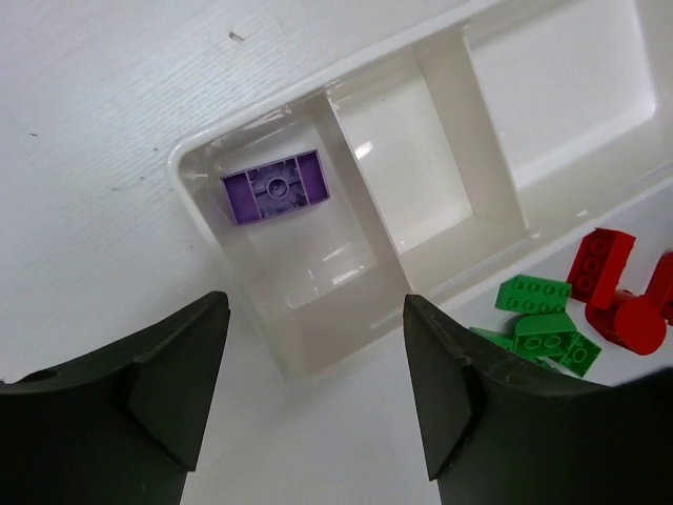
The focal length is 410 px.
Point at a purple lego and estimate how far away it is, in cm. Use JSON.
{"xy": [265, 192], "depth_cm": 24.7}
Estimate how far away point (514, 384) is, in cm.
6.9
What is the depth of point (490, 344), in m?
0.095
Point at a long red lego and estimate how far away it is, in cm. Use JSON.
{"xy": [604, 251], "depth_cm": 33.6}
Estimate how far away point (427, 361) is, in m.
0.113
